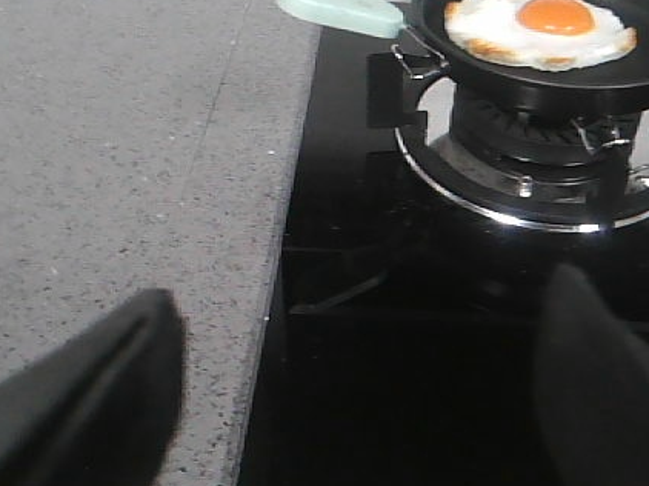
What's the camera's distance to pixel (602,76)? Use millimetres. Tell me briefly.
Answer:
Around 389 millimeters.
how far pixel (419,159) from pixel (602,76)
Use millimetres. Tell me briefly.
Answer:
~109 millimeters
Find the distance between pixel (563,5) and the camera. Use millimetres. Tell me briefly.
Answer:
416 millimeters or so.
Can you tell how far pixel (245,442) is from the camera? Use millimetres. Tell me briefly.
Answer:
The depth is 315 millimeters.
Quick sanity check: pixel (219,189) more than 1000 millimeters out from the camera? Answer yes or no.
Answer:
No
